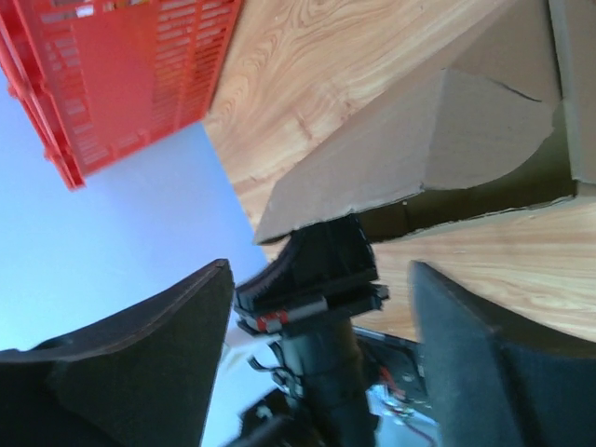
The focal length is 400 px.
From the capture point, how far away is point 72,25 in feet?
1.087

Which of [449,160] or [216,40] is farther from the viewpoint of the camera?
[216,40]

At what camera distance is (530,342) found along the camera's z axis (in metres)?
0.069

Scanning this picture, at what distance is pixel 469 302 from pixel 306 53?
0.362m

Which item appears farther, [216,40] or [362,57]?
[216,40]

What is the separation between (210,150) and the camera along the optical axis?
31.22 inches

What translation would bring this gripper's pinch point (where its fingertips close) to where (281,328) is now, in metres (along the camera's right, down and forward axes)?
(-0.014, 0.048, 0.100)

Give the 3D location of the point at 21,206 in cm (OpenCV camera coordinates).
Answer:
(-44.1, -2.8, 66.5)

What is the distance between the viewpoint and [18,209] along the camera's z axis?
66.4 cm

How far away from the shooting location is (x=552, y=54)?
0.146 metres

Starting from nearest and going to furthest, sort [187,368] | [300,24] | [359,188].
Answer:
[187,368] → [359,188] → [300,24]

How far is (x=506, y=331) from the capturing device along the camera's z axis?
77 mm

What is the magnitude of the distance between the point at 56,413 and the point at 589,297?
31.1 centimetres

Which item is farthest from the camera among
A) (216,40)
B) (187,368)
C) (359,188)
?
(216,40)

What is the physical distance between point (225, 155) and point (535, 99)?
0.615 metres

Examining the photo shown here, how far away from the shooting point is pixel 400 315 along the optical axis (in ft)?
1.536

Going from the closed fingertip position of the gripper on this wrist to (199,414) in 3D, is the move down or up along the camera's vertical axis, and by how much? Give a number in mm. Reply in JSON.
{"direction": "down", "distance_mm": 33}

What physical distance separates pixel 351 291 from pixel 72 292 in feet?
1.902

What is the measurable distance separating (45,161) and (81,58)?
385 millimetres

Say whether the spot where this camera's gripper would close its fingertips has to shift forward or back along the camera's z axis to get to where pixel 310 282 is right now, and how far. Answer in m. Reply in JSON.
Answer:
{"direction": "forward", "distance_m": 0.125}

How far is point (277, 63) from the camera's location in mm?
454

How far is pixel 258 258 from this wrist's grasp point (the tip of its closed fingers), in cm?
67.7

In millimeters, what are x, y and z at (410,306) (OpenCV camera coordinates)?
(128, 94, 446)

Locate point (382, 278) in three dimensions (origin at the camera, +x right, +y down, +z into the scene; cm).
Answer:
(10.0, 6.5, 46.8)

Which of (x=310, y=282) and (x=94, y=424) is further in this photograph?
(x=310, y=282)

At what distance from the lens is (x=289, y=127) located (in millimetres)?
492

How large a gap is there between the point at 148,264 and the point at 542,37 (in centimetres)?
70.8
